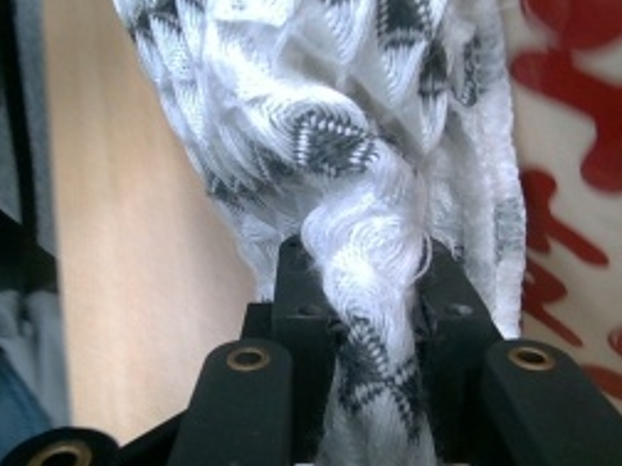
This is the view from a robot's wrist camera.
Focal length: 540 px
I want to know how far the surface at (475,304) is from the patterned cloth located at (336,112).

3.6 cm.

What's the depth of the surface at (114,265) in this frame?

20.3 cm.

Guess how far the patterned cloth located at (336,112) is from the lens.

8.1 cm.

Which object has the greater depth, the surface at (475,304) or the surface at (6,129)?

The surface at (6,129).

The surface at (327,119) is how far from the camera?

8.1 cm.

I'm checking: the surface at (398,412) further than 10 cm from the camera? (Y/N)

N.

Where along the depth axis is the surface at (255,242), counting from the camera?

11.2 cm.

